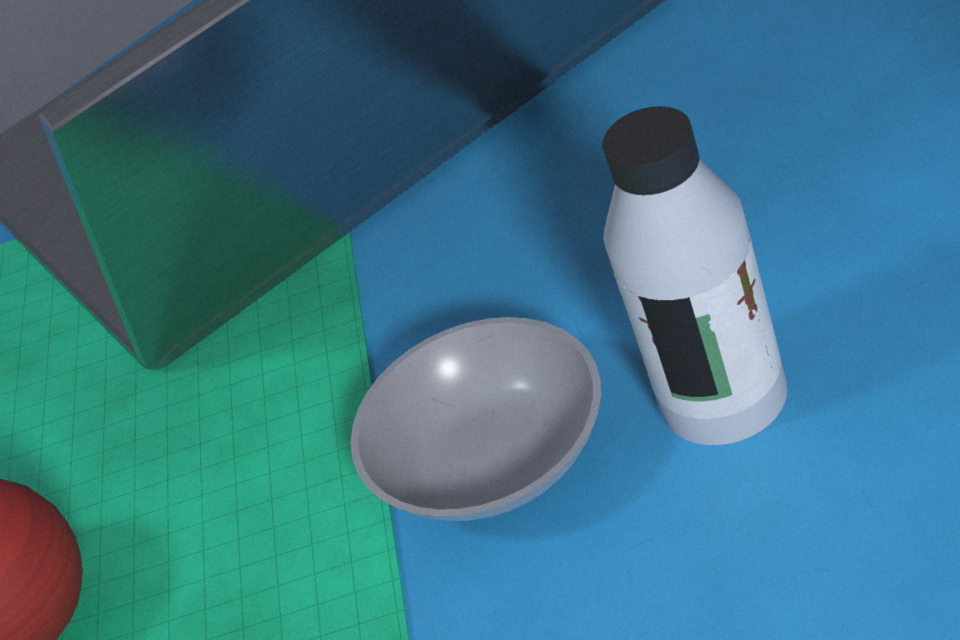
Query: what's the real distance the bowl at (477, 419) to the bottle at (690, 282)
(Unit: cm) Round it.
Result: 13 cm.
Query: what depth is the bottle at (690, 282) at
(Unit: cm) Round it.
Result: 55 cm.
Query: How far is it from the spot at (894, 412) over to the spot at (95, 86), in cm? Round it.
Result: 30 cm.
